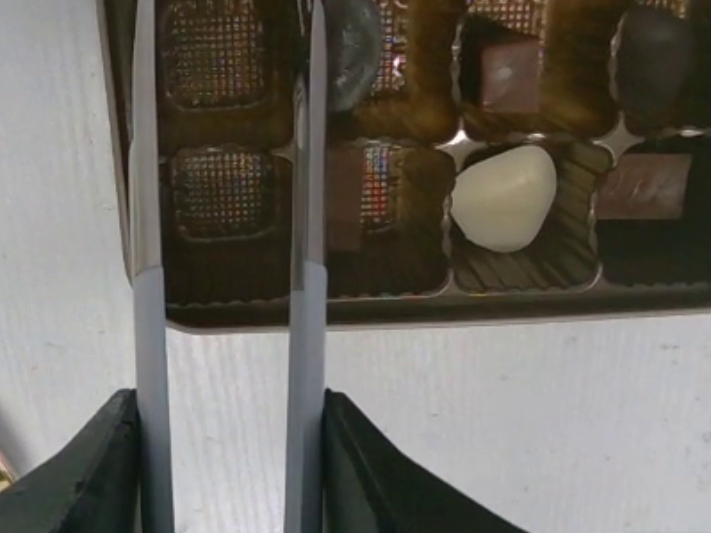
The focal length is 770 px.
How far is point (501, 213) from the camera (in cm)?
24.0
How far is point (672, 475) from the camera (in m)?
0.31
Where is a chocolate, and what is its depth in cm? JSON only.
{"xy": [658, 38], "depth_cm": 21.2}
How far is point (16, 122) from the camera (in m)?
0.25
